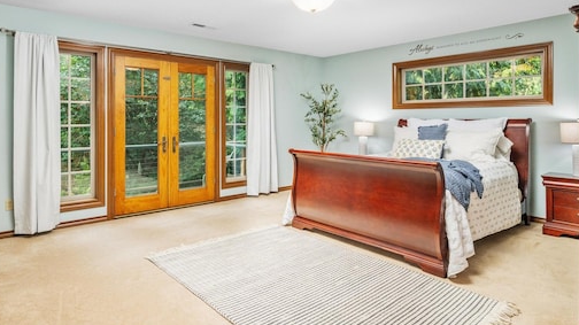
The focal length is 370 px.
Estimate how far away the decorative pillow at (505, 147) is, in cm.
431.2
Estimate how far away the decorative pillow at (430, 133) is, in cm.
471.9
